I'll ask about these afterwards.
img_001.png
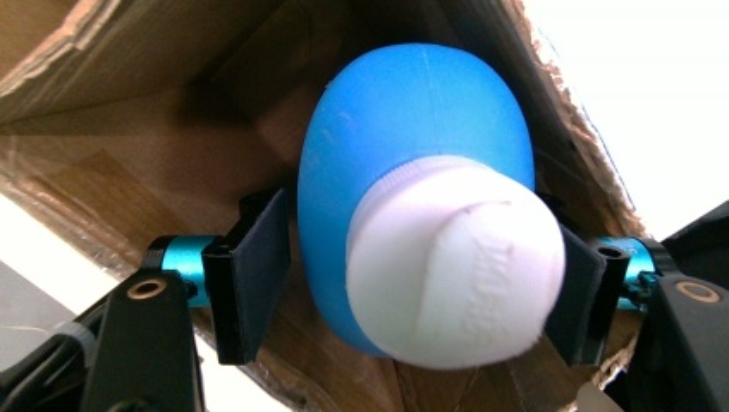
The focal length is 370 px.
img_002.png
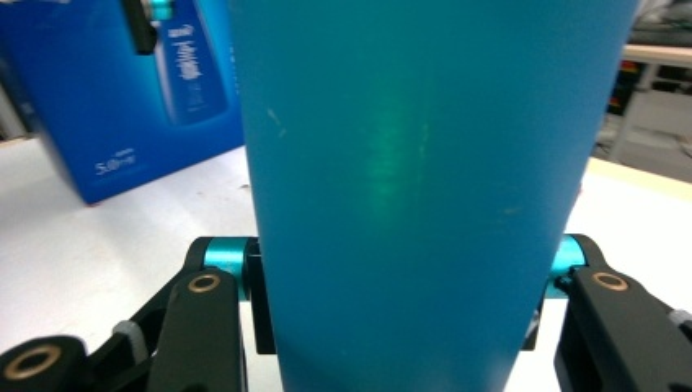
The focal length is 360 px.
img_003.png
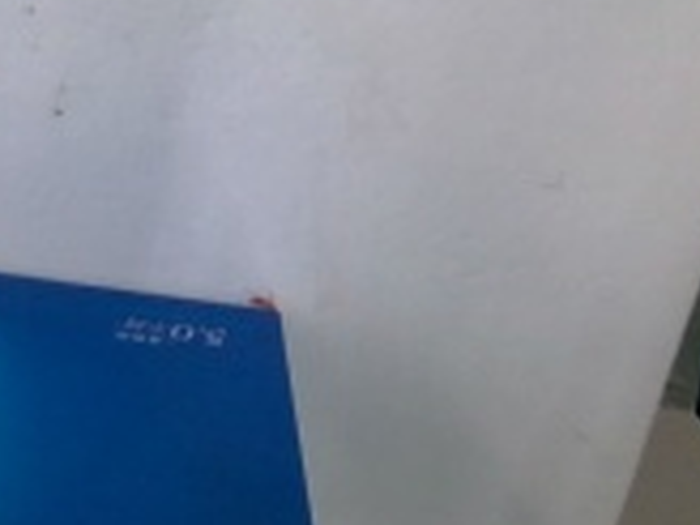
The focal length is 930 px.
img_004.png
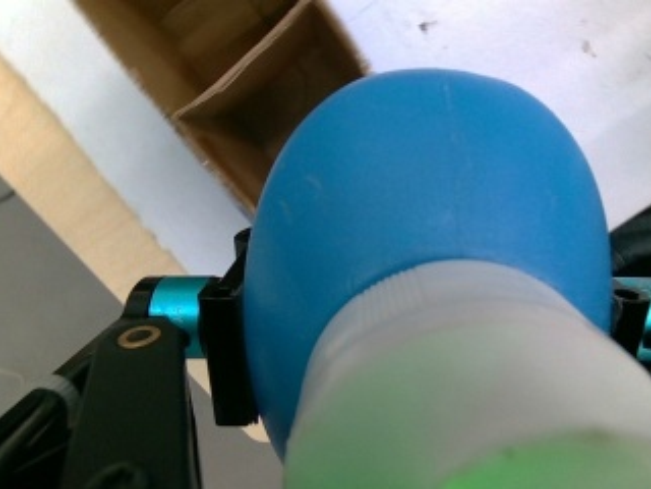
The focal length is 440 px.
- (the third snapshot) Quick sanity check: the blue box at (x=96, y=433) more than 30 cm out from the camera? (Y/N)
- N
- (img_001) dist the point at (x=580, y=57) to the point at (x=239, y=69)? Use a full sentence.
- The distance of the point at (x=580, y=57) from the point at (x=239, y=69) is about 20.7 cm.
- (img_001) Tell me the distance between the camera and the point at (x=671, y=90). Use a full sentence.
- The point at (x=671, y=90) has a depth from the camera of 24.2 cm.
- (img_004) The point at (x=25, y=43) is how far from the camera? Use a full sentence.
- Seen from the camera, the point at (x=25, y=43) lies at a depth of 38.4 cm.
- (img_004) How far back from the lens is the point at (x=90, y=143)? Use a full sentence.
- Looking through the camera, the point at (x=90, y=143) is about 40.3 cm away.
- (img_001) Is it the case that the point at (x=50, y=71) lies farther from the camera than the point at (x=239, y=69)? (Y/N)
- N
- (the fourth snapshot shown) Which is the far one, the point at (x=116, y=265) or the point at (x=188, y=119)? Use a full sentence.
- Of the point at (x=116, y=265) and the point at (x=188, y=119), the more distant from the viewpoint is the point at (x=116, y=265).
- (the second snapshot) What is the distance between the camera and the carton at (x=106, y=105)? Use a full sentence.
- Along the camera's viewing axis, the carton at (x=106, y=105) is 30.2 cm out.
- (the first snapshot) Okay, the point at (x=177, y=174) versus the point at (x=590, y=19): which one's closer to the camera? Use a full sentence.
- When the point at (x=177, y=174) and the point at (x=590, y=19) are compared by distance to the camera, the closer is the point at (x=177, y=174).
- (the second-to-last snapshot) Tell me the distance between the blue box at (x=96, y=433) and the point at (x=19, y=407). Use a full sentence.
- Measured in 3D, the distance from the blue box at (x=96, y=433) to the point at (x=19, y=407) is 2.1 cm.
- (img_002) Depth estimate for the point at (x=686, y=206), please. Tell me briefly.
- The camera depth at the point at (x=686, y=206) is 30.2 cm.
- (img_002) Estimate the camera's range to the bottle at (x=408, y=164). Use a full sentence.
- The z-distance from the camera to the bottle at (x=408, y=164) is 4.5 cm.
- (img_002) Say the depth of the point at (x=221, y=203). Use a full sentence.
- The range from the camera to the point at (x=221, y=203) is 32.3 cm.
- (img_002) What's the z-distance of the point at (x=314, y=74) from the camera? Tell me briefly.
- The point at (x=314, y=74) is at a depth of 4.3 cm.
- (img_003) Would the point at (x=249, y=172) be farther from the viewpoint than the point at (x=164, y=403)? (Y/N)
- Y
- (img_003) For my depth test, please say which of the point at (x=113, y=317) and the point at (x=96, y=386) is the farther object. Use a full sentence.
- In terms of distance to the camera, between the point at (x=113, y=317) and the point at (x=96, y=386) the larger belongs to the point at (x=113, y=317).
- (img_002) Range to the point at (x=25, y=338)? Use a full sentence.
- The range from the camera to the point at (x=25, y=338) is 20.9 cm.
